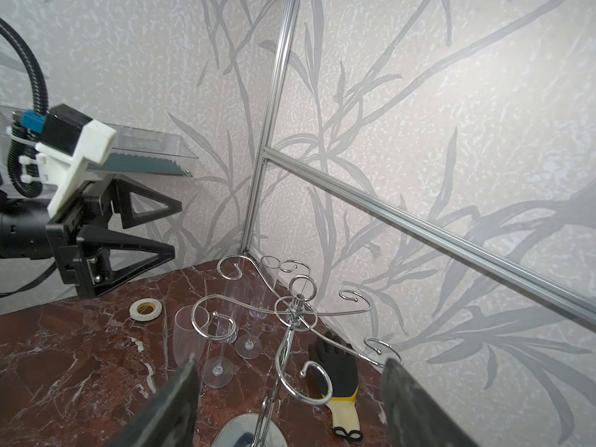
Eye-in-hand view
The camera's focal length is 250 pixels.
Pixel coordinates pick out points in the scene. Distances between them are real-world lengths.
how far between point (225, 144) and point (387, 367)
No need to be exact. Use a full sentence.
Point (387, 367) lies at a distance from point (225, 144) of about 0.84 metres.
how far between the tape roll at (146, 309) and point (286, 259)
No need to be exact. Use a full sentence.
Point (286, 259) lies at a distance from the tape roll at (146, 309) of about 0.47 metres.
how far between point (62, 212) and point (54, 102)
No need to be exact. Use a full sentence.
Point (54, 102) lies at a distance from point (62, 212) of about 0.46 metres.
